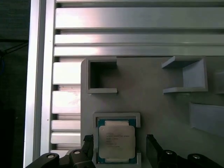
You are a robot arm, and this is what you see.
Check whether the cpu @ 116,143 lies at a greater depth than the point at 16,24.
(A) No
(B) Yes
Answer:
(A)
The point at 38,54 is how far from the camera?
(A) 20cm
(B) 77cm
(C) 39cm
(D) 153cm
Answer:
(A)
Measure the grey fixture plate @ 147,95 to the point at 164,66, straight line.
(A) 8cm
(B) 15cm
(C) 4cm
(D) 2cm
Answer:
(C)
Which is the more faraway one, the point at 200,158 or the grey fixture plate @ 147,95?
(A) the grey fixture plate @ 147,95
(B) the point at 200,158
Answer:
(A)
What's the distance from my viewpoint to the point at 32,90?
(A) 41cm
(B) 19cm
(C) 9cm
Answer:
(B)
